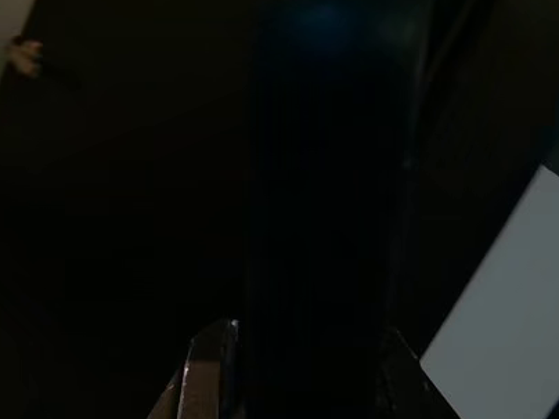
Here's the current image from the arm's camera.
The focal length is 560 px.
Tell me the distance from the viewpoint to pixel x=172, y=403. 3.0 in
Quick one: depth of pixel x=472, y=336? 25.7 in
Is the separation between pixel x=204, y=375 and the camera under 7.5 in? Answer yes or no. yes
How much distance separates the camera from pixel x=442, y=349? 25.1 in
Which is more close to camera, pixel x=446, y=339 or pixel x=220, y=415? pixel x=220, y=415
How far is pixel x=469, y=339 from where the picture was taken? 25.7 in
